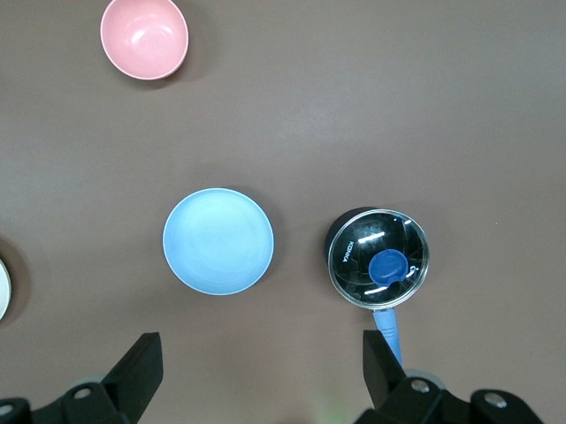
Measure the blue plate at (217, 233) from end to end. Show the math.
Physical size ≈ 19.9 cm
Endpoints: (163, 241), (273, 241)
Apparent size = 273 - 163 = 110 px
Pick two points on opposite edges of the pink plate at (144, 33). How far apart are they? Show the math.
Physical size ≈ 13.5 cm
Endpoints: (101, 39), (187, 39)
Apparent size = 187 - 101 = 86 px
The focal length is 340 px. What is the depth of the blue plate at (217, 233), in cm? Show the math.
Depth = focal length × physical size / apparent size = 340 × 19.9 / 110 = 61.5 cm
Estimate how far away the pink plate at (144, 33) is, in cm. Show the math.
Depth = focal length × physical size / apparent size = 340 × 13.5 / 86 = 53.4 cm
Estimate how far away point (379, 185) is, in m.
0.641
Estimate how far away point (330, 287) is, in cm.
66.8
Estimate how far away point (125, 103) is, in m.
0.603
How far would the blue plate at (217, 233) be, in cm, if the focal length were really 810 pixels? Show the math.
Depth = focal length × physical size / apparent size = 810 × 19.9 / 110 = 146.5 cm
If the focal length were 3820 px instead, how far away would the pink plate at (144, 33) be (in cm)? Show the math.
Depth = focal length × physical size / apparent size = 3820 × 13.5 / 86 = 599.7 cm
